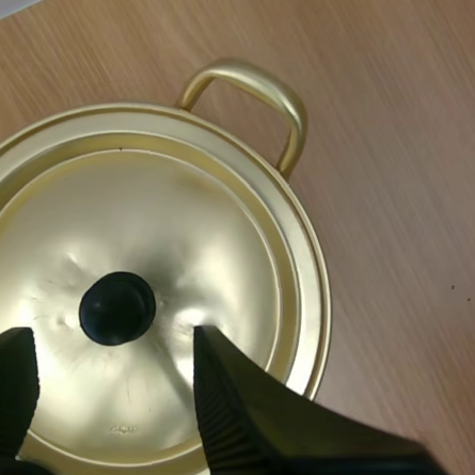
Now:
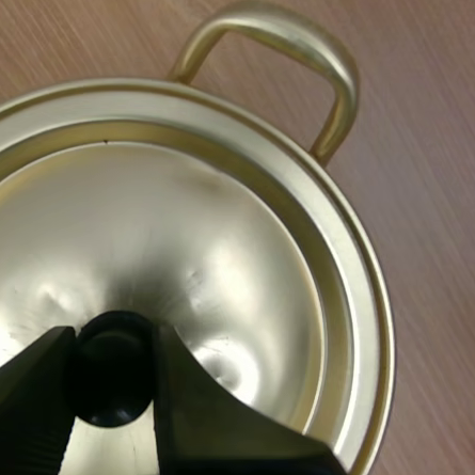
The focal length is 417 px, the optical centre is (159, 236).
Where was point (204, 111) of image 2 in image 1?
[196, 132]
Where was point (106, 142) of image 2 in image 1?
[120, 149]
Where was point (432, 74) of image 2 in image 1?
[393, 118]
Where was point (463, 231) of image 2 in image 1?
[416, 248]
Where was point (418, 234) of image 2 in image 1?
[378, 248]
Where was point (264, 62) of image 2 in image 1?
[255, 101]
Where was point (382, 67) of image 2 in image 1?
[352, 111]
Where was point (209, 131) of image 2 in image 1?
[200, 147]
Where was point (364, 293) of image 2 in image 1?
[310, 274]
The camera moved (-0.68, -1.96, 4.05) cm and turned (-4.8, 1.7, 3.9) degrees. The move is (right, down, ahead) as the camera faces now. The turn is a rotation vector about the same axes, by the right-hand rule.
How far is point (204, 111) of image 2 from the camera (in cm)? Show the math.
Same point in image 1: (196, 132)
Lens distortion: small
With the camera's turn undone = (196, 132) rotated by (4.8, -1.7, -3.9) degrees = (176, 92)
Disparity in x = 176 - 204 = -28 px
Pixels from centre = 176 - 159 = 17 px
Depth = (focal length * move right - pixels from centre * move ahead) / disparity = (417 * (-0.68) - 17 * 4.05) / (-28) = (-283.56 - 68.85) / (-28) = -352.41 / (-28) = 12.6 cm
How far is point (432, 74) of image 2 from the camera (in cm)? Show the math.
Same point in image 1: (393, 118)
Lens distortion: too large to triangulate
Depth ≈ 19.2 cm
